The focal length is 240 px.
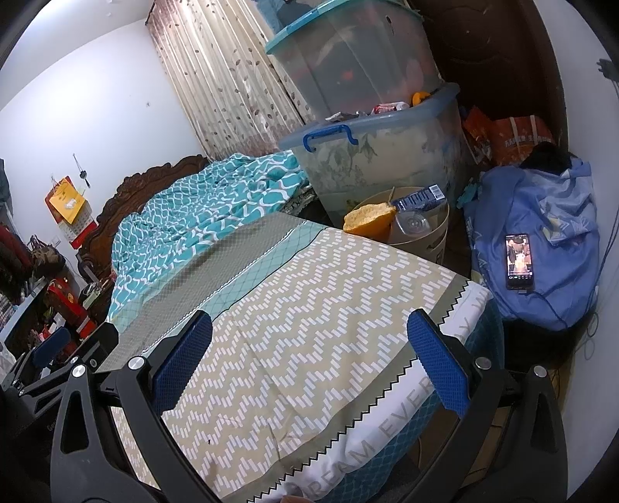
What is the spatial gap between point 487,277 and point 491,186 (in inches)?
12.97

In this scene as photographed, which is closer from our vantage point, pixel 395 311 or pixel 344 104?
pixel 395 311

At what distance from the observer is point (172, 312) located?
1.569 feet

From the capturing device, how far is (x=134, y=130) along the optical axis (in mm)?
1762

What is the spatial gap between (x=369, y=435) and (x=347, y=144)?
1.820 ft

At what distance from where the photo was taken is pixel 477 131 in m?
0.790

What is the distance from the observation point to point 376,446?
5.96 inches

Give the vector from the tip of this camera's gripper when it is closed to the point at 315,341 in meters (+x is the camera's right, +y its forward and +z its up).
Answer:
(0.006, 0.142, -0.074)

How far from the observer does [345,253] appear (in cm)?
38.5

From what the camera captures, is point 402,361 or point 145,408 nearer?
point 145,408

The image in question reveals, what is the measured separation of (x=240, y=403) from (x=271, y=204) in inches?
24.27

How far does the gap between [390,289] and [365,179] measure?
0.363m

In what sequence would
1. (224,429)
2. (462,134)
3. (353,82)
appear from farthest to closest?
(462,134) > (353,82) > (224,429)

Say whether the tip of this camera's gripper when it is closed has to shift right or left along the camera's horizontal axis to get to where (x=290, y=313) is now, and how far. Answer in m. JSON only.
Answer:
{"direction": "left", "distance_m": 0.027}

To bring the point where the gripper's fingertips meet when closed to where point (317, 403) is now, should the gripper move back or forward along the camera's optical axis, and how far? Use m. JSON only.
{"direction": "forward", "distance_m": 0.074}

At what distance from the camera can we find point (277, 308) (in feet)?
1.137

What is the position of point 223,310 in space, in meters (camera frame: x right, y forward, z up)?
(-0.153, 0.397, -0.109)

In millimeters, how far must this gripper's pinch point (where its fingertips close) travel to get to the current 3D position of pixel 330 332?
158

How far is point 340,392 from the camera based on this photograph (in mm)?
204

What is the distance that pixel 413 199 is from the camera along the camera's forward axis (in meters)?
0.414

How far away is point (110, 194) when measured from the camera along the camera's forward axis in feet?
5.661

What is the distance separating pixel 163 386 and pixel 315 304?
0.272 meters

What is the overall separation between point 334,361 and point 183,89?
107.54 inches

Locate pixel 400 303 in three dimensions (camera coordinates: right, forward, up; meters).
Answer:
(0.108, 0.265, -0.064)

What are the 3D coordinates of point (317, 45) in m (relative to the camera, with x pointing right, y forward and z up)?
(0.018, 0.426, 0.494)

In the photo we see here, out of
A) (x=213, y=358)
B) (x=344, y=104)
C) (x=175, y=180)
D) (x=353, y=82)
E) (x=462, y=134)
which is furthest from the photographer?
(x=175, y=180)

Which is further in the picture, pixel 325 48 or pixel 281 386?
pixel 325 48
